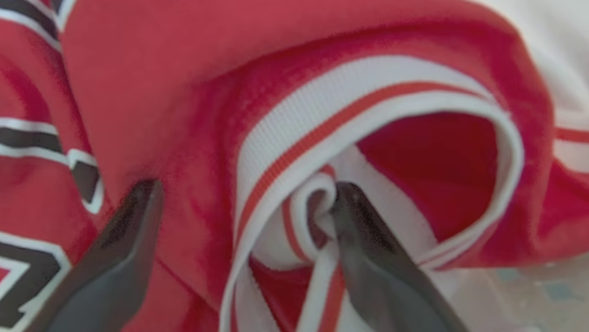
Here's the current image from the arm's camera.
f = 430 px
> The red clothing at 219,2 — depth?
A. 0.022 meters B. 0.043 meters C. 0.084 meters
C.
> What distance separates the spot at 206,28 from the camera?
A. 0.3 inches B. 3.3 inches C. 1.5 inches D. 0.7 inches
B.
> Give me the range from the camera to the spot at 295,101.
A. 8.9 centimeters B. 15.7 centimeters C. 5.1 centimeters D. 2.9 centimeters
A.
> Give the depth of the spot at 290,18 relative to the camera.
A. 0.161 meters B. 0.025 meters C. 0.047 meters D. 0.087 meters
D.
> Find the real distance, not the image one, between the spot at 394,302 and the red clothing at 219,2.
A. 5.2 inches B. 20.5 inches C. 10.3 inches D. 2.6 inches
D.
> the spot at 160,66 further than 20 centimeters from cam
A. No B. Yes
A.
